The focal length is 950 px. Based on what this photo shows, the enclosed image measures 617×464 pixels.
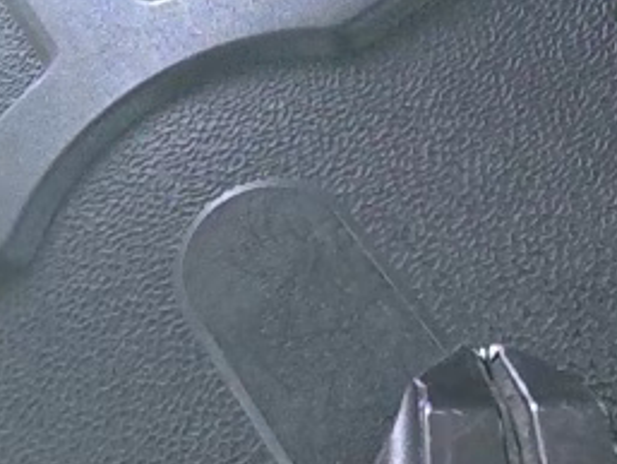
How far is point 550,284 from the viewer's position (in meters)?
0.117

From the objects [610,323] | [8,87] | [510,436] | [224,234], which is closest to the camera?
[510,436]

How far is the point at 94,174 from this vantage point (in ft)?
0.493

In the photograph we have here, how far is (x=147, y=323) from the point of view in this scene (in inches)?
5.25

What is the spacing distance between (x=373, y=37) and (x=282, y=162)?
0.025 m

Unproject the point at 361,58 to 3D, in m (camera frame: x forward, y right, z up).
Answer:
(0.147, 0.008, 0.026)

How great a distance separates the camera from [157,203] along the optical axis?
14.4 cm

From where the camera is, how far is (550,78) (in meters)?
0.135

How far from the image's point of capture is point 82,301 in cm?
13.9

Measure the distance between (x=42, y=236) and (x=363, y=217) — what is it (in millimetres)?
50

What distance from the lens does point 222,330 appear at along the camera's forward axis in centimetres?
12.8

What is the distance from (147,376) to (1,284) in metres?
0.031

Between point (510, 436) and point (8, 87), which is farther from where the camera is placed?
point (8, 87)

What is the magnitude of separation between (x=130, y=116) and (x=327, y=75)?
0.032 meters

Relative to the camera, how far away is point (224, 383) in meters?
0.124

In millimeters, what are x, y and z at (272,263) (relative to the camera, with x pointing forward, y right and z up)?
(131, -5, -4)

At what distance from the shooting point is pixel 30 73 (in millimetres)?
170

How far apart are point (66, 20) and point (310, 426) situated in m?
0.091

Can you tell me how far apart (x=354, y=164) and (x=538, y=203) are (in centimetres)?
2.8

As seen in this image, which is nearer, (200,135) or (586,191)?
(586,191)

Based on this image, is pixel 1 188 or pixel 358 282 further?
pixel 1 188

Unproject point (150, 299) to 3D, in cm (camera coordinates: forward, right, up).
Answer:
(13.5, -2.2, -1.0)

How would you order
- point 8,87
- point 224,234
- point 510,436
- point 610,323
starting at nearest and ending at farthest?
point 510,436 < point 610,323 < point 224,234 < point 8,87
